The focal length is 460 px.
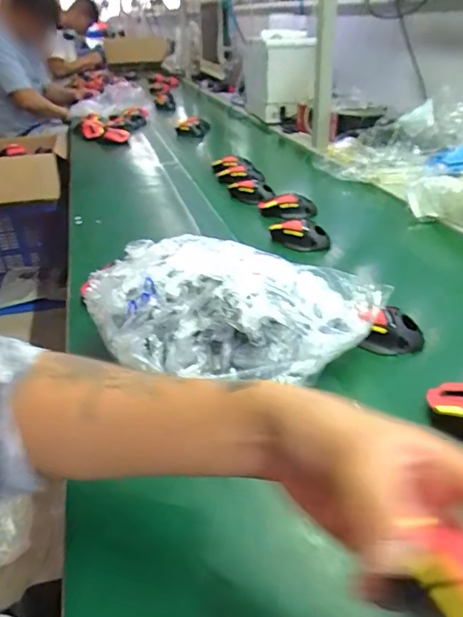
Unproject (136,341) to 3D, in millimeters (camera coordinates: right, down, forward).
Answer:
(-103, 36, 493)

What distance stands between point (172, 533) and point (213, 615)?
0.07 metres

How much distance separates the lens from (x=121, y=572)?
37.0cm

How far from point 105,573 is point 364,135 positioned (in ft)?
3.53

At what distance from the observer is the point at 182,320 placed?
50.2 centimetres

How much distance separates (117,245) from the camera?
1284 mm

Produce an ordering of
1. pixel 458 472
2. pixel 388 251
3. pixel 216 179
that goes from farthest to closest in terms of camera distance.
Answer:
pixel 216 179 → pixel 388 251 → pixel 458 472

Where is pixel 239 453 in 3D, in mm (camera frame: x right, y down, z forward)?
(5, 92, 291)

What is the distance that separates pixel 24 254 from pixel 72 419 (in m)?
1.90

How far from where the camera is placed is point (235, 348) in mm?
533

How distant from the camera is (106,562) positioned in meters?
0.38

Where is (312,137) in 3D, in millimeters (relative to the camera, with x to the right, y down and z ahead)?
(257, -541, 1447)

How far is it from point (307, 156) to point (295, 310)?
919 mm

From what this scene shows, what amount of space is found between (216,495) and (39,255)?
1.87m

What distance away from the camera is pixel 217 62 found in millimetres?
1976

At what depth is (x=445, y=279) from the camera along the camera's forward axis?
737 millimetres

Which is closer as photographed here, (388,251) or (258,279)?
(258,279)

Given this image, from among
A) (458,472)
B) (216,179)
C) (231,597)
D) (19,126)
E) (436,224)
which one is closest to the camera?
(458,472)

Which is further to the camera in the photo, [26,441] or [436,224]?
[436,224]

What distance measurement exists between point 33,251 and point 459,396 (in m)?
1.96

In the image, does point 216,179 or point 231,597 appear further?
point 216,179

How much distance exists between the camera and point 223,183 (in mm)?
1110

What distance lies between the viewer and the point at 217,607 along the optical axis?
0.35 metres
